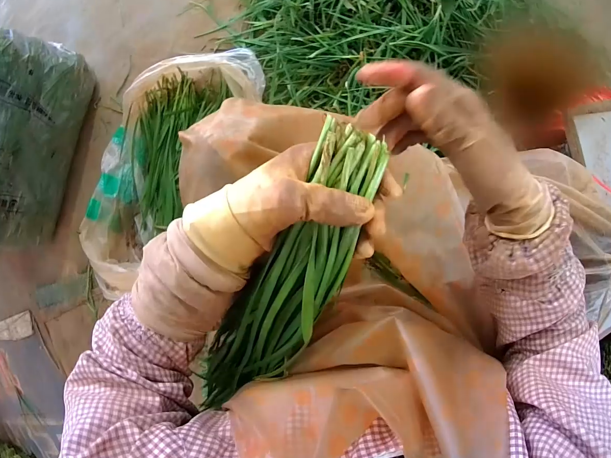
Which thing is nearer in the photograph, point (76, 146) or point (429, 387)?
point (429, 387)

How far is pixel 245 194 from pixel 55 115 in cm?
74.0

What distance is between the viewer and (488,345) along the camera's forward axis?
1.018 feet

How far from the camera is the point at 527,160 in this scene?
1.054 feet

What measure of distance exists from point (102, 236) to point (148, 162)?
215mm

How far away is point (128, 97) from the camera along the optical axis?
64.2 centimetres

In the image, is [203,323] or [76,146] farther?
[76,146]

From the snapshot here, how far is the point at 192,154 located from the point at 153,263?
119mm

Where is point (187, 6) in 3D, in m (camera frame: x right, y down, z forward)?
(-0.336, -0.641, 0.707)

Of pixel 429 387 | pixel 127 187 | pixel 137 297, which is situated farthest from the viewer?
pixel 127 187

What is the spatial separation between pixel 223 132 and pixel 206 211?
9.9 cm

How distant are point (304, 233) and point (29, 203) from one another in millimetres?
805

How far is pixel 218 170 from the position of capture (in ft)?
0.926

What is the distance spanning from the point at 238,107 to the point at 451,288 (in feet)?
1.033

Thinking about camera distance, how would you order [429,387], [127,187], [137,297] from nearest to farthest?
[429,387]
[137,297]
[127,187]

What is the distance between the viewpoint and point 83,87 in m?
0.649

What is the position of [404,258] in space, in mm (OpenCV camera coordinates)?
(102, 31, 319)

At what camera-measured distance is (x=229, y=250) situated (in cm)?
22.3

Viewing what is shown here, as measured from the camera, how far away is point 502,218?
21.7 centimetres

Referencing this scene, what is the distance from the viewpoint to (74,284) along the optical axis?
745mm

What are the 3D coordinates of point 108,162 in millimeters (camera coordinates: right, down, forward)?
(-490, -164, 670)

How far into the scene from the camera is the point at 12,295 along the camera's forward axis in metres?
0.798
